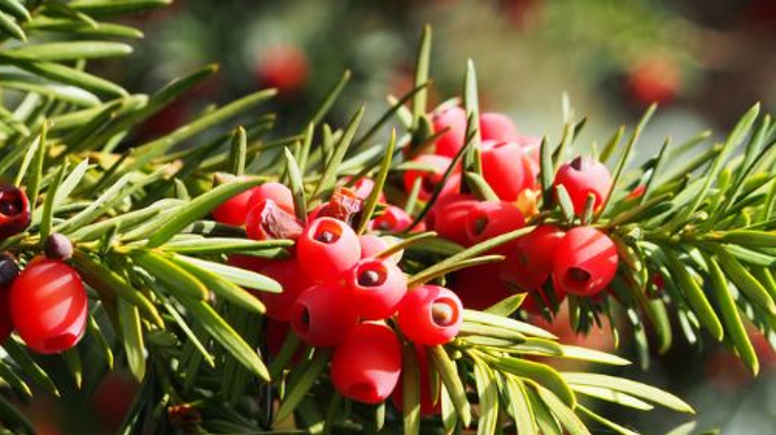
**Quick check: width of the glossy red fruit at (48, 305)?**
roughly 1 cm

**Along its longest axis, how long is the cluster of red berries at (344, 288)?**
I'd guess 3 cm.

